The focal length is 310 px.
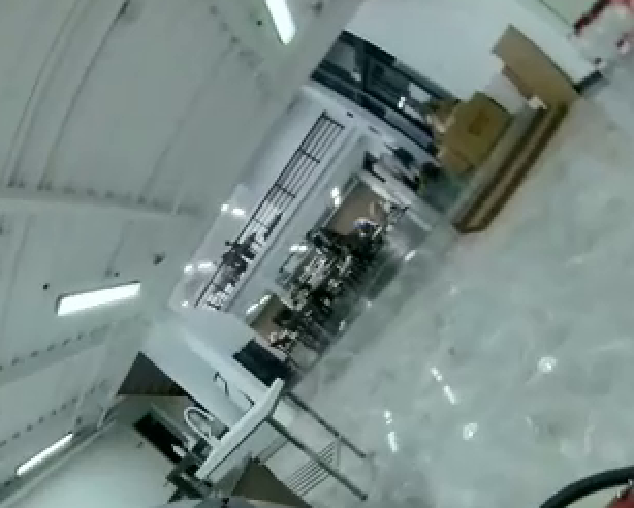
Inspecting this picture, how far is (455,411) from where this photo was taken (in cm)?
152.7

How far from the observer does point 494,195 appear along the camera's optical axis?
3482 millimetres

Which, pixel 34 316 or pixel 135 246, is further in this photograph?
pixel 135 246

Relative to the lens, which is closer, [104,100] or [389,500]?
[389,500]

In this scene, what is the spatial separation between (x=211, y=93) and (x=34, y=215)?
1990mm

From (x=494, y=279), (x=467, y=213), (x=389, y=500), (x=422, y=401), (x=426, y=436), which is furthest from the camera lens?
(x=467, y=213)

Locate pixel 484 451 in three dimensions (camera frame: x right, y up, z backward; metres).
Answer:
(0.759, -0.758, -1.138)

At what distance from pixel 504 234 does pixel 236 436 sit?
2754mm

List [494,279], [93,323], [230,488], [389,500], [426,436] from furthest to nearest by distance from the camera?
[93,323]
[494,279]
[426,436]
[389,500]
[230,488]

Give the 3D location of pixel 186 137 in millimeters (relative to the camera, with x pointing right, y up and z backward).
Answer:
(-1209, 1214, -2978)

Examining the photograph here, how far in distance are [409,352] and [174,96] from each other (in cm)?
297.6

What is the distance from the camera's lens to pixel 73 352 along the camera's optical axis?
2769 millimetres

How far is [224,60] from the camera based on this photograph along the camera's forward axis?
9.234 ft

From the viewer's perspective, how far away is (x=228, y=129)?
3.556 meters

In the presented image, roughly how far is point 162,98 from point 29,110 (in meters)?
1.141

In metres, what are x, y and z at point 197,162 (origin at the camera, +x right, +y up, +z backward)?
(-1.266, 1.075, -3.390)

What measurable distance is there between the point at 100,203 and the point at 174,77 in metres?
1.220

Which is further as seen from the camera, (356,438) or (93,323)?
(93,323)

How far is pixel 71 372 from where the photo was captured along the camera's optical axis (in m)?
2.990

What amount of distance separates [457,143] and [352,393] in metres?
3.655

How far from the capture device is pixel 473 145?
14.479ft

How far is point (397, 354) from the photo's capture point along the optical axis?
289.5 cm

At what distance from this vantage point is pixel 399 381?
240.8 centimetres
